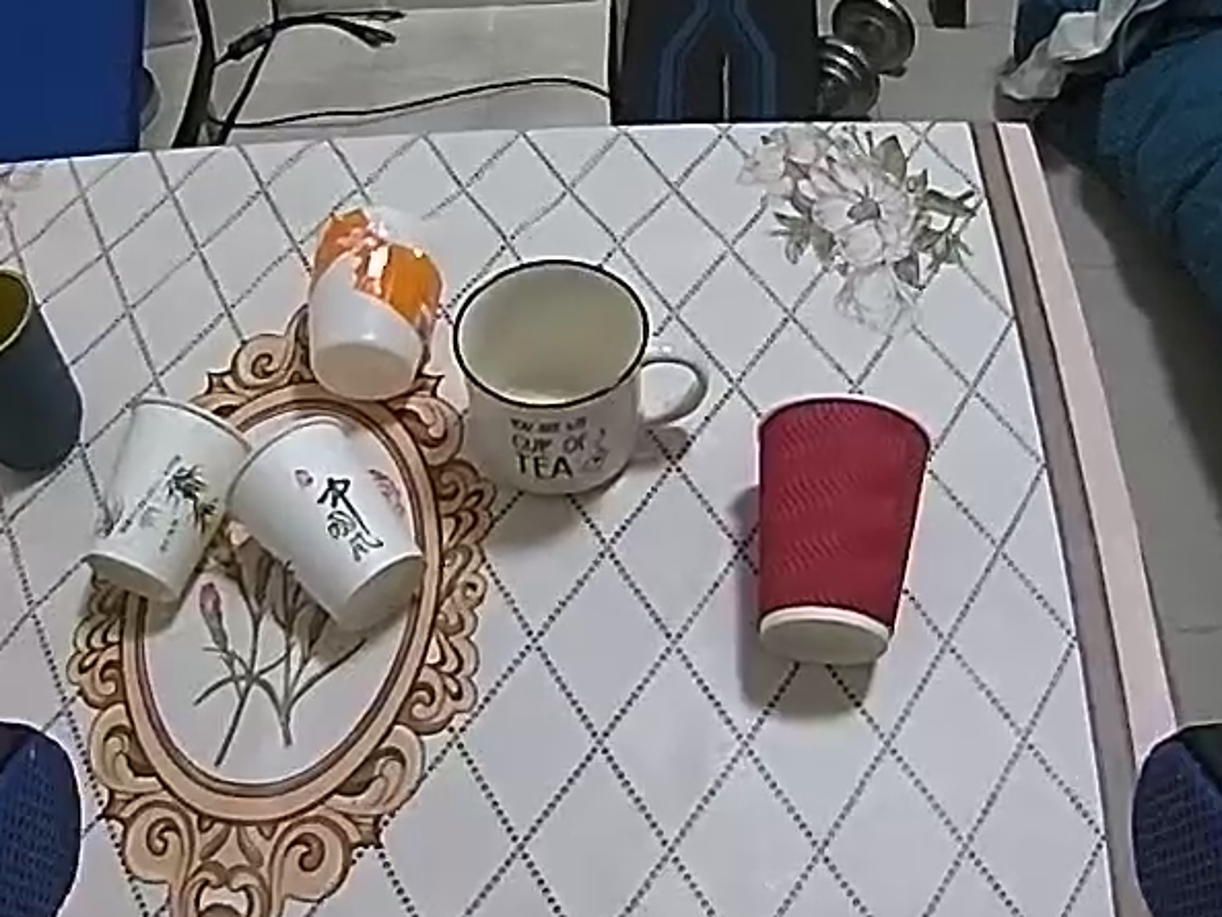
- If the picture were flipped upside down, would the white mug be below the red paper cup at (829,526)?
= yes
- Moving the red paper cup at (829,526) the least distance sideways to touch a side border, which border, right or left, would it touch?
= right
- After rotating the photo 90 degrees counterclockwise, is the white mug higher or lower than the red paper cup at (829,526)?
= lower
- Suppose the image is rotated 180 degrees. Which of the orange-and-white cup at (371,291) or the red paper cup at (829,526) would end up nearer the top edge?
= the red paper cup
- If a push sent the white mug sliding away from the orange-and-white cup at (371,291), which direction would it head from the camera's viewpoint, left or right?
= right
